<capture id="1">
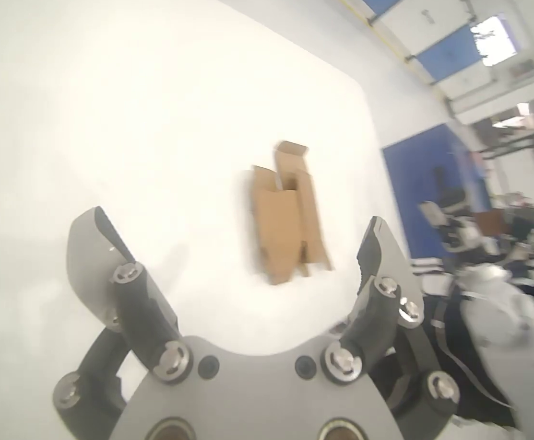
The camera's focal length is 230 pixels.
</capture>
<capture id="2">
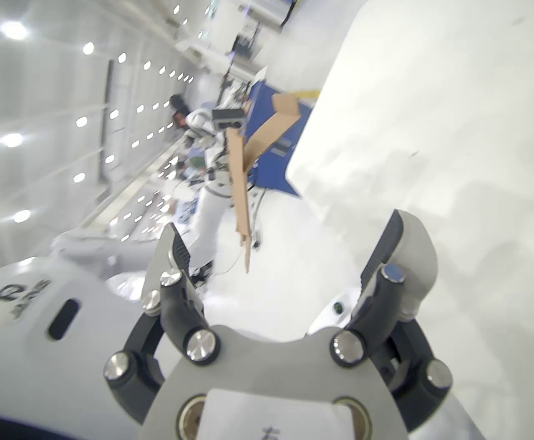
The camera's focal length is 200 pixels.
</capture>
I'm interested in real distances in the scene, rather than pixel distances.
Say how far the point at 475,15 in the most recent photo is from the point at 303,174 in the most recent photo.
My estimate is 0.457 m.

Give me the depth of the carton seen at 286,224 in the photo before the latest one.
That's 0.334 m.

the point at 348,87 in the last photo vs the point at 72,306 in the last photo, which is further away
I think the point at 348,87 in the last photo.

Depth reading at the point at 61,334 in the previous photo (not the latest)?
The camera is 0.181 m from the point at 61,334 in the previous photo (not the latest).

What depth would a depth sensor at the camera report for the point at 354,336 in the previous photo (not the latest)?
0.069 m or so.

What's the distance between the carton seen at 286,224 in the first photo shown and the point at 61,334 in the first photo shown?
Just about 0.268 m.

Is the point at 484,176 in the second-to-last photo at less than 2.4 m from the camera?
Yes.

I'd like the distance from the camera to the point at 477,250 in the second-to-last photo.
0.393 m.

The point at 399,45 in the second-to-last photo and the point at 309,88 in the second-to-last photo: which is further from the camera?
The point at 399,45 in the second-to-last photo, it's more distant.

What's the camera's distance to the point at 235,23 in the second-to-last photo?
I'd estimate 0.388 m.

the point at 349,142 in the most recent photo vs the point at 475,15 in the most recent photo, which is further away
The point at 349,142 in the most recent photo is the farther one.

